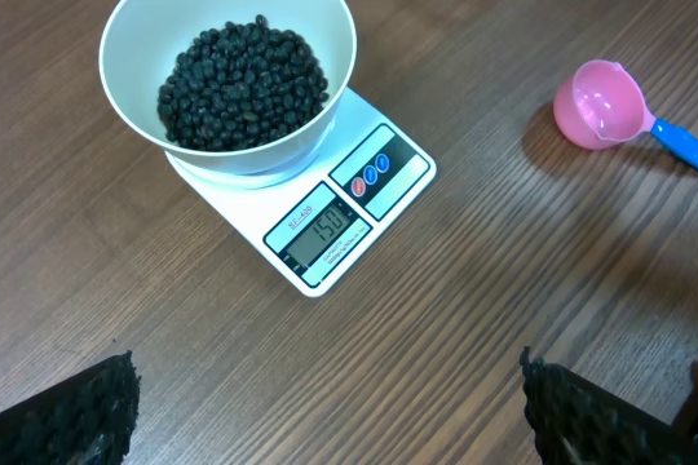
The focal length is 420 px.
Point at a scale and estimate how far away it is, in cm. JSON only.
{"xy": [312, 208], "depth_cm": 32.5}
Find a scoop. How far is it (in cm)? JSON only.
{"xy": [602, 114], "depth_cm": 35.6}
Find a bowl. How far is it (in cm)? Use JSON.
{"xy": [151, 30], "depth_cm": 30.4}
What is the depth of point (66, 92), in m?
0.38
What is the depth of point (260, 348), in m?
0.32
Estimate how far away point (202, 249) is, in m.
0.34
